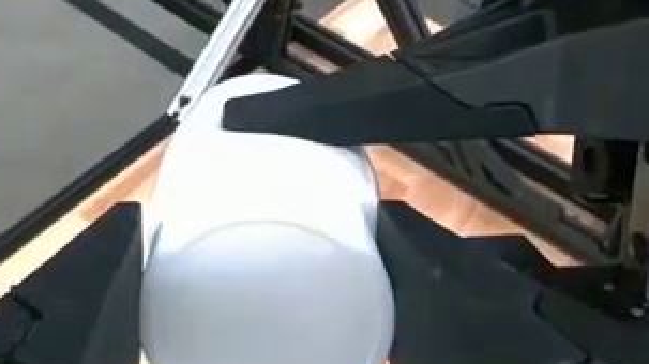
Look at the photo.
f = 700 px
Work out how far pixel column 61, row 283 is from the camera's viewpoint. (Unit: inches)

2.9 in.

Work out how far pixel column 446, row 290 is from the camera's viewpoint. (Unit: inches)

3.3 in.

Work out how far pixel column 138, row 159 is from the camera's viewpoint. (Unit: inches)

23.0 in.

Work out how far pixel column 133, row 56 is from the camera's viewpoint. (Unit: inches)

74.9 in.

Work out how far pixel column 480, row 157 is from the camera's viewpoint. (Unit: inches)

24.8 in.

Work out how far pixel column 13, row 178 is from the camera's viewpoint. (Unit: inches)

62.6 in.

